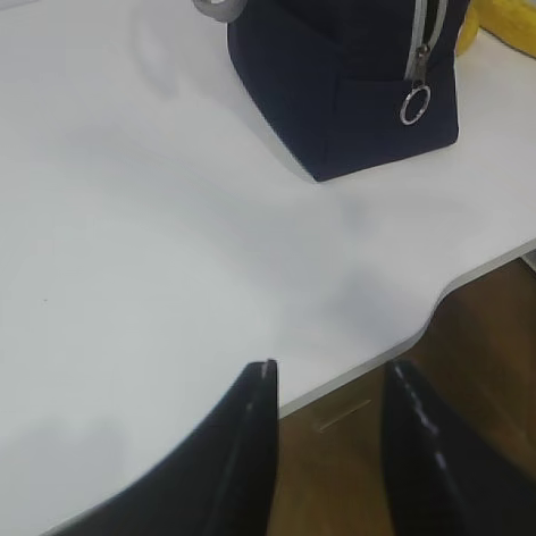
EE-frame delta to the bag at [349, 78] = 1.6 cm to the right; 4.7 cm up; 30.6 cm forward
